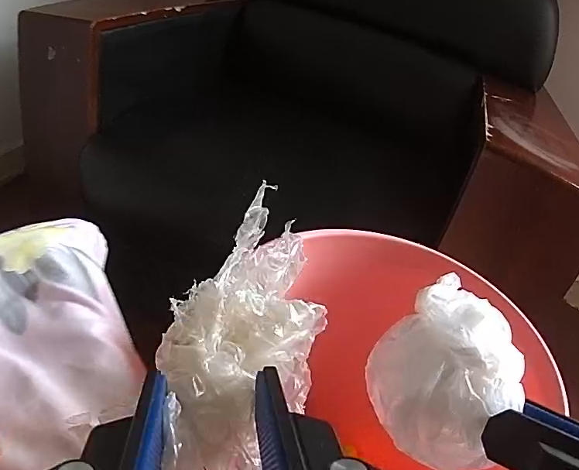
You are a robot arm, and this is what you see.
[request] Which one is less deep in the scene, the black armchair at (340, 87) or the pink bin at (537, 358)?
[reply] the pink bin
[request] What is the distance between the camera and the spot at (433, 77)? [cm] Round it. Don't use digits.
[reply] ninety centimetres
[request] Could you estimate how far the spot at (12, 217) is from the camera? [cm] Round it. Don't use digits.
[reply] one hundred one centimetres
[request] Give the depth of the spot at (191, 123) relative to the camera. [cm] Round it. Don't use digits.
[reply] eighty centimetres
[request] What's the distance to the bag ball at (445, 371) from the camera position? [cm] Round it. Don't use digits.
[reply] fifteen centimetres
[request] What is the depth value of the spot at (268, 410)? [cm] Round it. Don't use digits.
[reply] ten centimetres
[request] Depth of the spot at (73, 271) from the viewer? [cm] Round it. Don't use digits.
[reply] twenty-seven centimetres
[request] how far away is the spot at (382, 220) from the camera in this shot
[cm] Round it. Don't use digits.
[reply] sixty-eight centimetres
